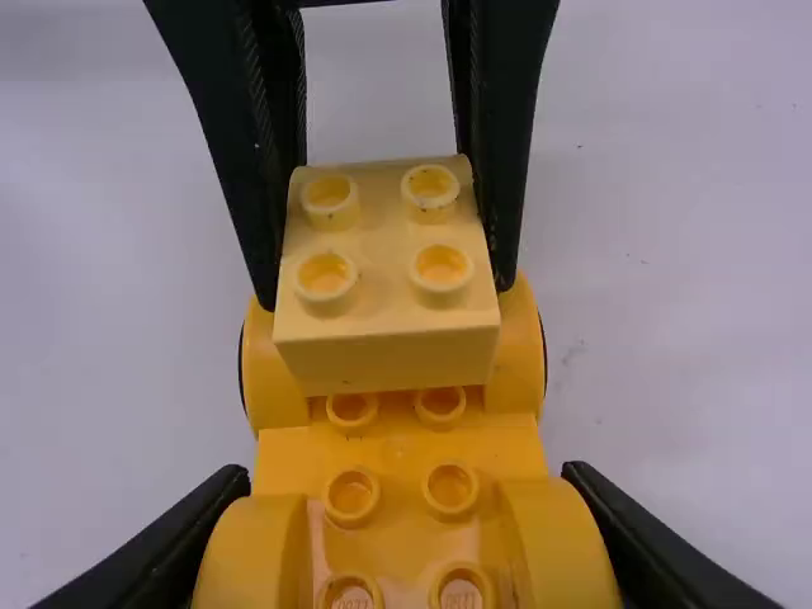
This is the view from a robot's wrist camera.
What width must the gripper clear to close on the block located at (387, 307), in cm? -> Around 3 cm
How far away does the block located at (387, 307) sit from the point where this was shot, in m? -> Around 0.07 m
